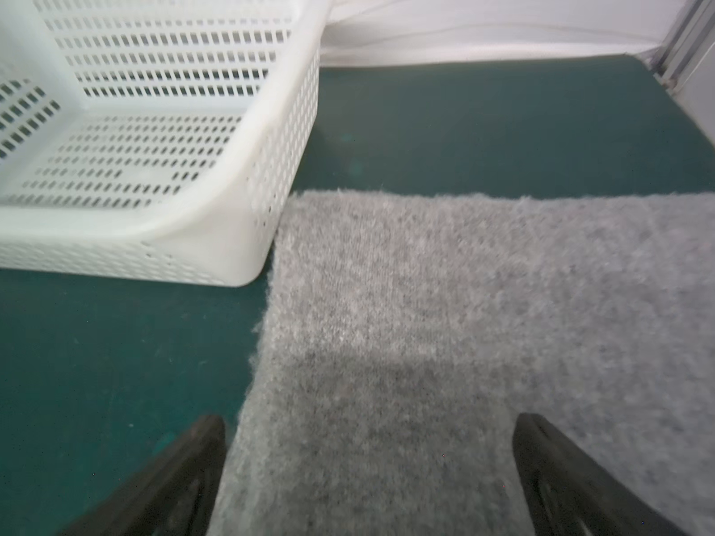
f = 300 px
Measured from the camera, the spot at (641, 34) is 33 centimetres away.
The grey scarf at (436, 301) and the basket at (111, 222) sit about 15 centimetres from each other.
In the depth comparison of the grey scarf at (436, 301) and the basket at (111, 222), the closer one is the basket.
By my estimate, the spot at (149, 501) is 6 centimetres from the camera.
The spot at (441, 22) is more remote from the camera than the spot at (199, 495) by 26 centimetres.
Between the spot at (662, 239) and the spot at (156, 477), the nearer to the camera turns out to be the spot at (156, 477).
A string stretched from the spot at (641, 34) to the spot at (199, 495) would measure 52 centimetres.
